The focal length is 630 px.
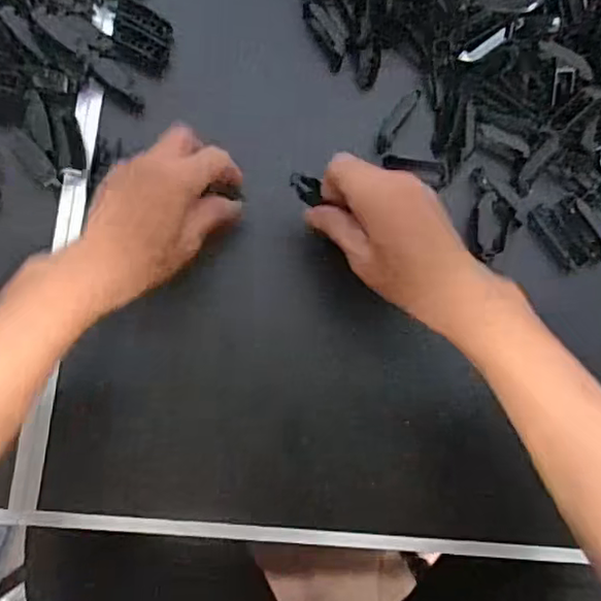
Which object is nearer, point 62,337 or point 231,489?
point 62,337

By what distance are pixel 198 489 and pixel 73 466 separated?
95 millimetres

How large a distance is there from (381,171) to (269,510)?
0.276 metres

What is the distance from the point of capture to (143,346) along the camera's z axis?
48.2cm

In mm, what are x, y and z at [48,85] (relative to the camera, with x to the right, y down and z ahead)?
(-182, -156, 456)

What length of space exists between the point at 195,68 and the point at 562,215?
0.310 m

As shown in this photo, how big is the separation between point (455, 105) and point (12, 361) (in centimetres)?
36.3

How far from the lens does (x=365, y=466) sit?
1.641 ft

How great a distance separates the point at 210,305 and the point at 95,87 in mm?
187

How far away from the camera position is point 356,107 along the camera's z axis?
0.499 meters

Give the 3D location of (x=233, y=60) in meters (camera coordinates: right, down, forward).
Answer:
(-0.054, -0.192, 0.501)

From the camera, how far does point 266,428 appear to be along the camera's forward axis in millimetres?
506

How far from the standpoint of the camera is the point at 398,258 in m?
0.370

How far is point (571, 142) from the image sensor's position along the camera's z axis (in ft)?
1.585

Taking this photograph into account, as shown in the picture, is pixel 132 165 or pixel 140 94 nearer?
pixel 132 165

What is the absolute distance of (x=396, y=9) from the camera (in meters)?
0.488

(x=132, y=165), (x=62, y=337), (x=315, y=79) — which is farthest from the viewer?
(x=315, y=79)

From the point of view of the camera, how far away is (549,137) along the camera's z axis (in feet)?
1.585

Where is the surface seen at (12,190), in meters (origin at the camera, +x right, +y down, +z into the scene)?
(-0.206, -0.079, 0.453)

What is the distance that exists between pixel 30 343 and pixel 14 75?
0.768 ft

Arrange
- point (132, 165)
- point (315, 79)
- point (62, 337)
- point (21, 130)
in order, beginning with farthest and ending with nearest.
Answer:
point (315, 79) → point (21, 130) → point (132, 165) → point (62, 337)

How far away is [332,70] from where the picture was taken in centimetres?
50.3
